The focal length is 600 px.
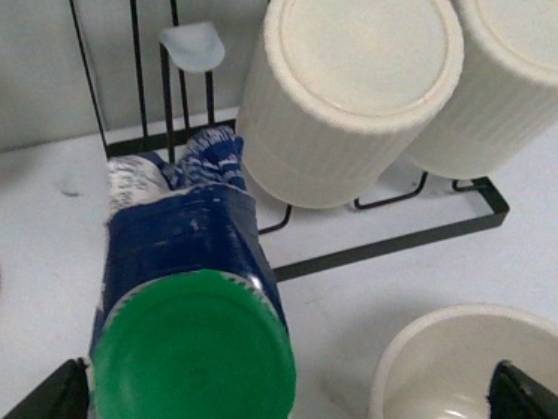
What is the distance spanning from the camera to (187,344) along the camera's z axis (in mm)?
82

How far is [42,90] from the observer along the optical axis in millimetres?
355

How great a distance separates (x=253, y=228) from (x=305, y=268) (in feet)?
0.785

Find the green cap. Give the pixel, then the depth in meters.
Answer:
(193,410), 0.079 meters

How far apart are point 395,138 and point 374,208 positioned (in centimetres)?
15.7

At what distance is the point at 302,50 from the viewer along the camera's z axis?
0.710 feet

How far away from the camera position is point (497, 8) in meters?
0.243

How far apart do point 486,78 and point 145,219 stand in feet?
0.615

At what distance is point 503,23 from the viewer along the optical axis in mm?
241

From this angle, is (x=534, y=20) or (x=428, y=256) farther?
(x=428, y=256)

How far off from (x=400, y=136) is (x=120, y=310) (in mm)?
160

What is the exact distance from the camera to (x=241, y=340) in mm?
83

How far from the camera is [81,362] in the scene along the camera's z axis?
9.5 centimetres

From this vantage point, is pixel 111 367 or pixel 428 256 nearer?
pixel 111 367

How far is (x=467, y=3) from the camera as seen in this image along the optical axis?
0.241 metres

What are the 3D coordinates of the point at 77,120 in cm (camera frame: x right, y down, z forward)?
(-13.4, -5.9, 39.0)

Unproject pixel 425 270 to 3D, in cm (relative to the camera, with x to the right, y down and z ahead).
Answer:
(8.4, 3.6, 35.5)

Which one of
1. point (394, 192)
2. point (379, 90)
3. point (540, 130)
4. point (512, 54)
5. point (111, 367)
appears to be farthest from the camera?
point (394, 192)
